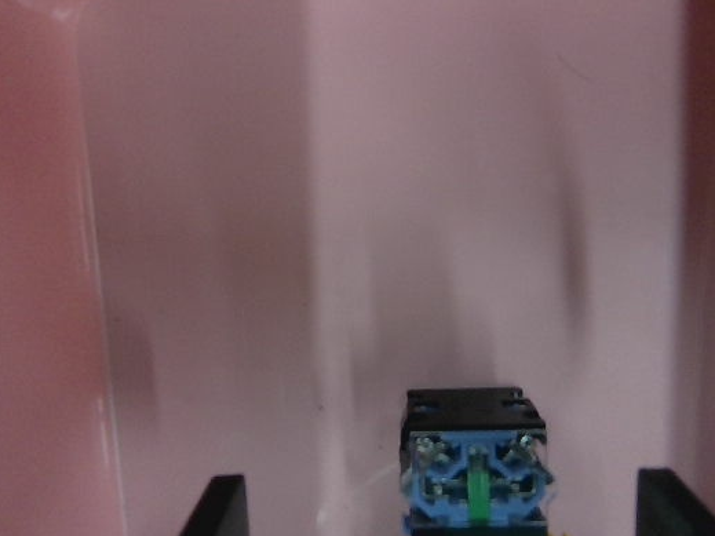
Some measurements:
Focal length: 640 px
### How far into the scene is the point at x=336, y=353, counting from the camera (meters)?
around 0.176 m

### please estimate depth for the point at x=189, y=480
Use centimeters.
around 18.3 cm

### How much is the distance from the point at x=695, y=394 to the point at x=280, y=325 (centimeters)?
around 11.7 cm

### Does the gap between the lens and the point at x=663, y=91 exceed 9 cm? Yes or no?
yes

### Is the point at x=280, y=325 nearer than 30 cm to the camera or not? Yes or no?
yes

